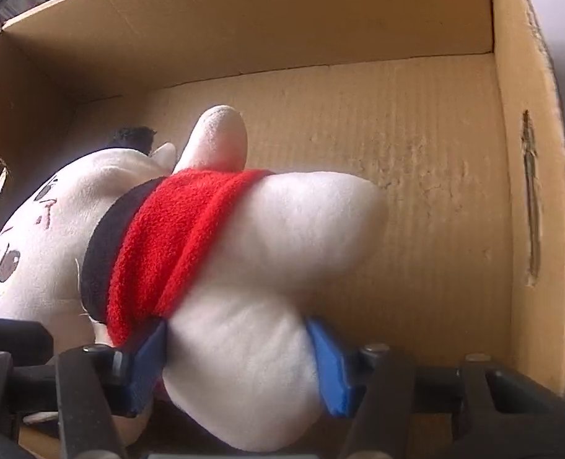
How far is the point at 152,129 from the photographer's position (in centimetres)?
37.1

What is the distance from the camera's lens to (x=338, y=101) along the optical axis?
12.42 inches

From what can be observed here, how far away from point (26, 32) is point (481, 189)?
379 mm

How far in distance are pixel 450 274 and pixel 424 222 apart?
0.04m

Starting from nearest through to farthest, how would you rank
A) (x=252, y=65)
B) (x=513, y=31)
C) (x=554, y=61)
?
(x=513, y=31), (x=554, y=61), (x=252, y=65)

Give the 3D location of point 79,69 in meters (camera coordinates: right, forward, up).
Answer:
(-0.182, 0.379, 0.147)

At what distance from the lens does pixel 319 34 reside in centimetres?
30.7

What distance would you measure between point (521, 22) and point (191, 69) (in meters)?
0.27

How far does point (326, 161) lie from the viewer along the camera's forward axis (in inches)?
11.88

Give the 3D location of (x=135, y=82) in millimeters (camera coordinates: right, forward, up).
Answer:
(-128, 386, 132)

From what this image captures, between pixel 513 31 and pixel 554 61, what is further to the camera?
pixel 554 61

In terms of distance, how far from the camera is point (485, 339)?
224 mm

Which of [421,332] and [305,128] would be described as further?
[305,128]

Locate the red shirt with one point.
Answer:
(178, 243)

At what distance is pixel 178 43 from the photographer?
338 millimetres

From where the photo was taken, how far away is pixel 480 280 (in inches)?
9.32

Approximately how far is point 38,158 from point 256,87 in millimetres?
219

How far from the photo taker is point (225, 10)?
302 mm
